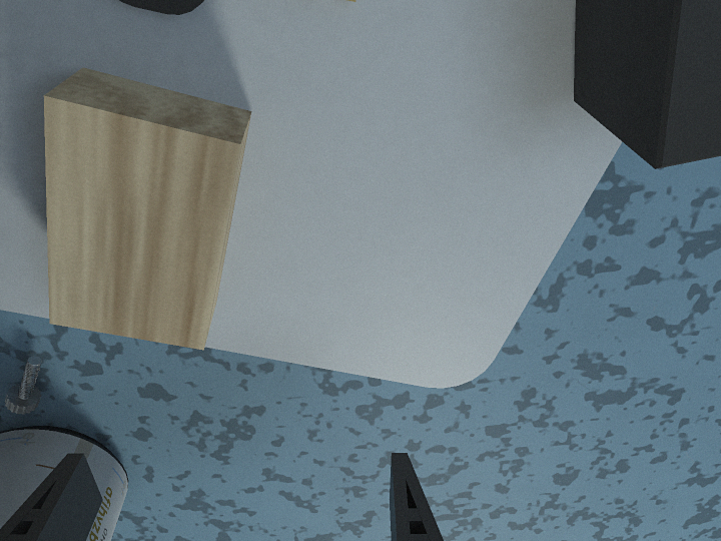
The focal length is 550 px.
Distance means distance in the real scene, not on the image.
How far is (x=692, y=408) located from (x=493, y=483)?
0.262 feet

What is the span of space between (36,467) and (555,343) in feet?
0.561

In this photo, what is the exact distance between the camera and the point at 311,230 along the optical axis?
15.3 centimetres

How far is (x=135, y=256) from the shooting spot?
130mm

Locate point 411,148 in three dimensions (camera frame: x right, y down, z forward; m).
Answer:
(0.013, -0.031, 0.141)

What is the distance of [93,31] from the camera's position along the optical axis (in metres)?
0.122

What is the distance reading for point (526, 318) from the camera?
175 millimetres

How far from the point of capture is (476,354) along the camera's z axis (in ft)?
0.599

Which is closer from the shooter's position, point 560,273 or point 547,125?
point 547,125

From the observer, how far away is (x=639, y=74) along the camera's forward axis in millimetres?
101

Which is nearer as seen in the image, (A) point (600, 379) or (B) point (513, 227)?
(B) point (513, 227)

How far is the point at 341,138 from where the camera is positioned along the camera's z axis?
0.454 feet

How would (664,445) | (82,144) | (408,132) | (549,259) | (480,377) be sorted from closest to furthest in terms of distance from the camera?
(82,144)
(408,132)
(549,259)
(480,377)
(664,445)

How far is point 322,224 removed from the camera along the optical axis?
5.99 inches

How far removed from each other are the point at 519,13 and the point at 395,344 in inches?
3.97

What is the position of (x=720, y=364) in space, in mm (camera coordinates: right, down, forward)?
(125, 33, 192)

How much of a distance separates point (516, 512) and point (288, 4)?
21.5 cm

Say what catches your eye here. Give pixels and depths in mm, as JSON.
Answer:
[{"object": "bolt", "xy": [26, 390], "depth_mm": 173}, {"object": "block", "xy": [138, 206], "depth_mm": 123}]
